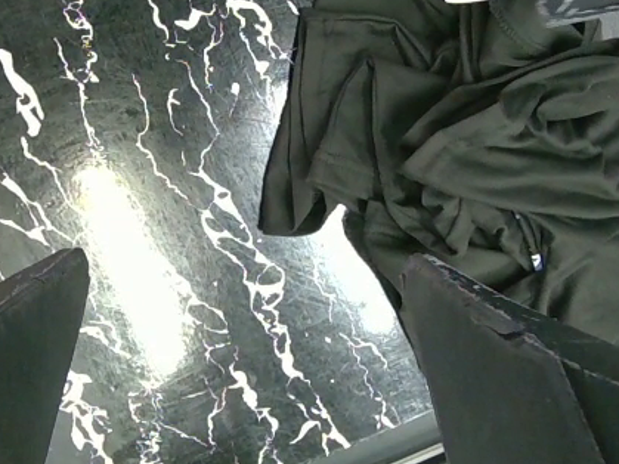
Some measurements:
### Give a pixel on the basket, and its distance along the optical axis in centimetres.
I can't tell, because I don't see any basket.

### Is the gap between the camera and the shirt at pixel <473, 111> smaller than 60 cm? (yes/no)
yes

